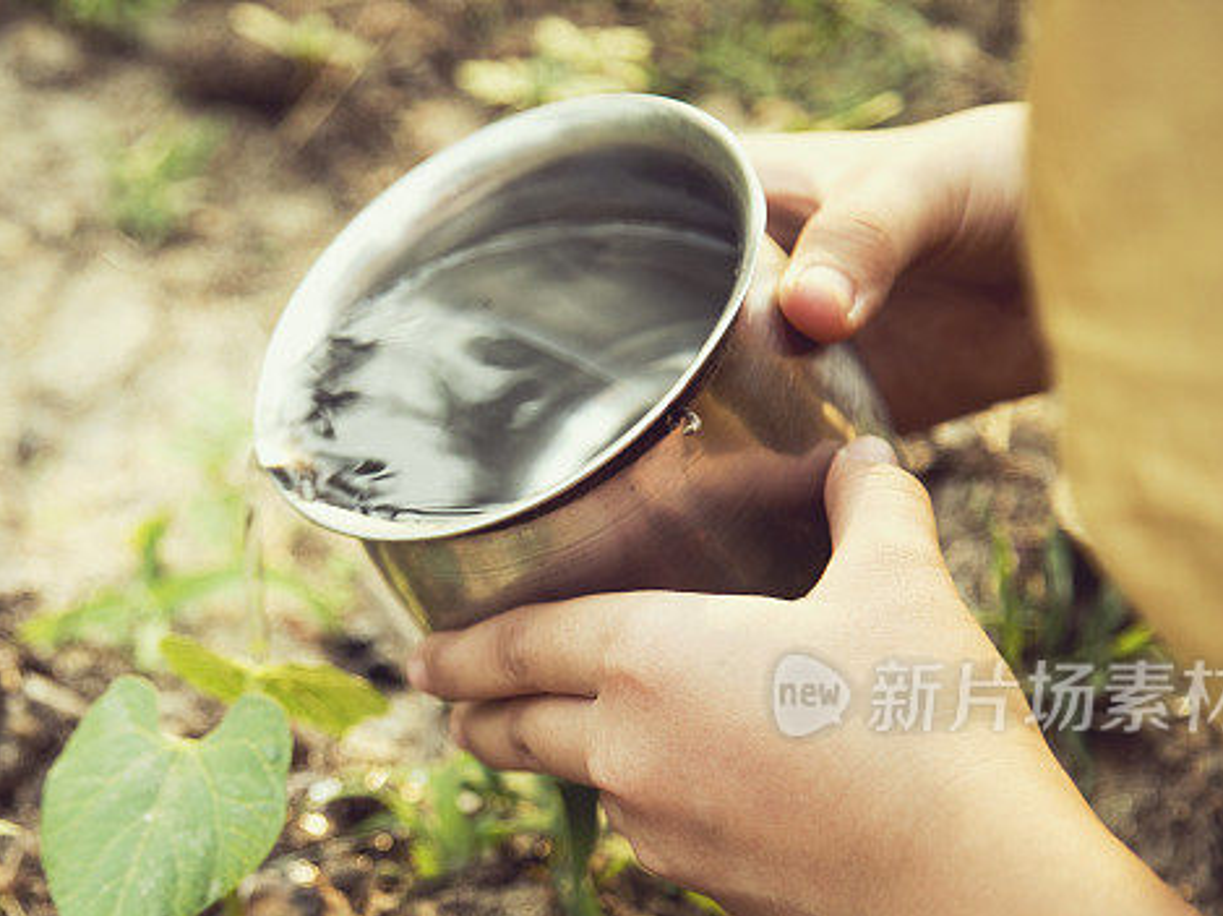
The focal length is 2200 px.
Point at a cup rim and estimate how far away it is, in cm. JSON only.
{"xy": [418, 212], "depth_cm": 32.2}
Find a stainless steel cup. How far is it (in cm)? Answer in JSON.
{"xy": [684, 444], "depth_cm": 28.0}
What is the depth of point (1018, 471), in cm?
42.2
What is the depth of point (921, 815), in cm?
27.1
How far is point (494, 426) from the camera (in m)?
0.327
